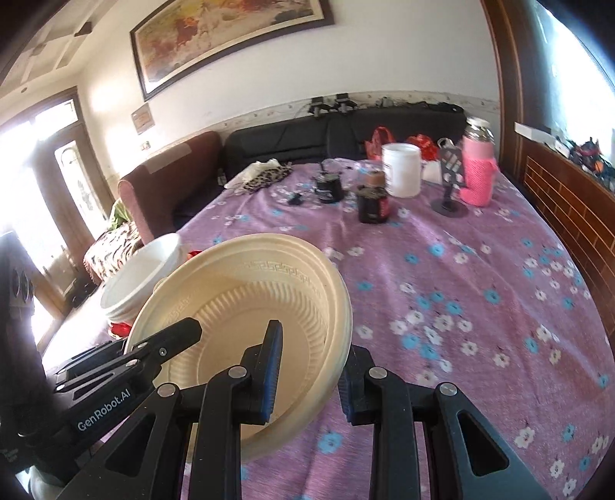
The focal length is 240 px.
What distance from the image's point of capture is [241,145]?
5.124ft

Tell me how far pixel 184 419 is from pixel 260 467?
6.34 inches

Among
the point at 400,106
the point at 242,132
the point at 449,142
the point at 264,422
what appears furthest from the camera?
the point at 242,132

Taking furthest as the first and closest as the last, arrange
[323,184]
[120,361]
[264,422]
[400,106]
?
[400,106] > [323,184] > [120,361] > [264,422]

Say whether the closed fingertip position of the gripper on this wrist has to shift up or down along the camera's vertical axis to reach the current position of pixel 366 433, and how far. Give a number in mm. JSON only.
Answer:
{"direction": "down", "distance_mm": 114}

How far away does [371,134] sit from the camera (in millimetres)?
1259

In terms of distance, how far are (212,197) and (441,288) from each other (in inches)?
59.95

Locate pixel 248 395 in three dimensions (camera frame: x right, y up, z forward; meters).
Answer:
(-0.019, -0.045, 0.071)

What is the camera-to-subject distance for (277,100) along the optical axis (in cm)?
148.3

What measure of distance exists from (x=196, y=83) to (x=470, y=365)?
2.37 meters

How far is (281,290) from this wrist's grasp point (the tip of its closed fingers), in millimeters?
43

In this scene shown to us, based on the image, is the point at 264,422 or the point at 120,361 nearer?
the point at 264,422

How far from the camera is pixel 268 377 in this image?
3.11 inches

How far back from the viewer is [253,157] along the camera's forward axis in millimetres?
1563

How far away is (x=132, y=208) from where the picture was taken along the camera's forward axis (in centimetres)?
115.4

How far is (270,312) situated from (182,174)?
1.62 m

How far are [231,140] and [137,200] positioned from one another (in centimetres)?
87.1

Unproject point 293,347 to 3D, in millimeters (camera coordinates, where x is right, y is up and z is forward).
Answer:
(-6, -52, 145)

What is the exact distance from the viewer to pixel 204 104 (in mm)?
1574

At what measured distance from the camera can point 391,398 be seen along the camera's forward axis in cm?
6.5

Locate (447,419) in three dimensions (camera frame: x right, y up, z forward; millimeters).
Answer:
(44, -47, 51)

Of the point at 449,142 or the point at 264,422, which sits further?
the point at 449,142

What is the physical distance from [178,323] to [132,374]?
64 mm

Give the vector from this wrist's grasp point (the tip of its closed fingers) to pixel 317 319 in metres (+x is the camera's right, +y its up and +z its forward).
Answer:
(0.007, 0.004, 0.012)

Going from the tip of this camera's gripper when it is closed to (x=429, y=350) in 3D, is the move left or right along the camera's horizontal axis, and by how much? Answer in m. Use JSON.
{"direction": "right", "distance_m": 0.133}

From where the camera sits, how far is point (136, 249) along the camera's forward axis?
4.698 ft
